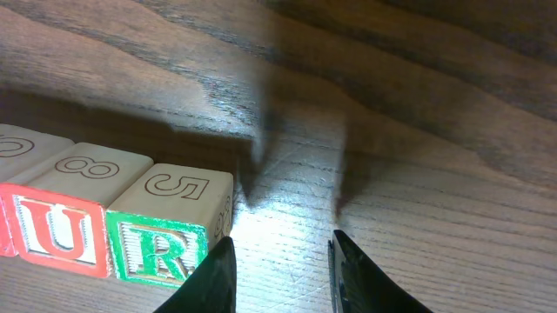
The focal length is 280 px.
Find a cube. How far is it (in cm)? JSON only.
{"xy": [169, 217], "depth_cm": 7.8}
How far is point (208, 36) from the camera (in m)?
0.085
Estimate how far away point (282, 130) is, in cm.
9.5
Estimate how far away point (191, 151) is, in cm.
10.2
